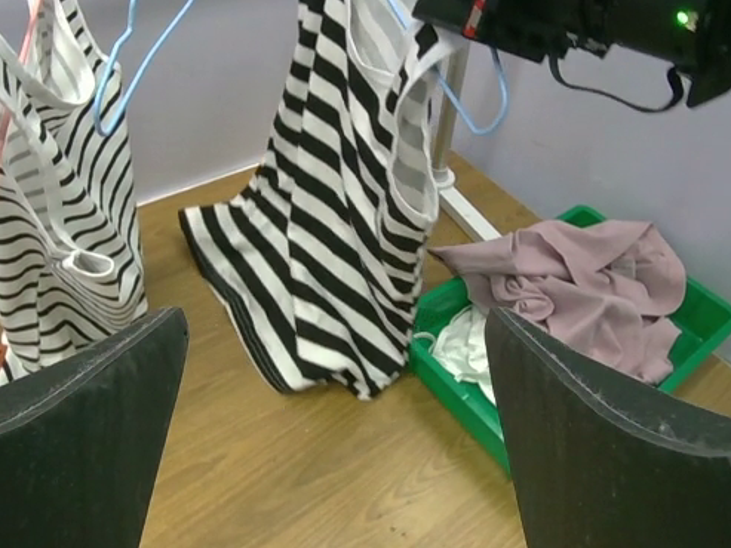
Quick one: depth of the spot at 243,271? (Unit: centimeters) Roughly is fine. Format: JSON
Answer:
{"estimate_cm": 71}
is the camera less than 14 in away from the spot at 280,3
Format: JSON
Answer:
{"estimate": false}
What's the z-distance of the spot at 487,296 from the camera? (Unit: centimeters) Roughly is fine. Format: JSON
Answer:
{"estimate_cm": 70}
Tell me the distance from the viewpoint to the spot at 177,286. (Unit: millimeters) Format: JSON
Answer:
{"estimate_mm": 713}
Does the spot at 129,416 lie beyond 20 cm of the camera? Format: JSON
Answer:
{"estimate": false}
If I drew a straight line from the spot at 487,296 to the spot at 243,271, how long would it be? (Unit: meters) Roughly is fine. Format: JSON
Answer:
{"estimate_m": 0.30}
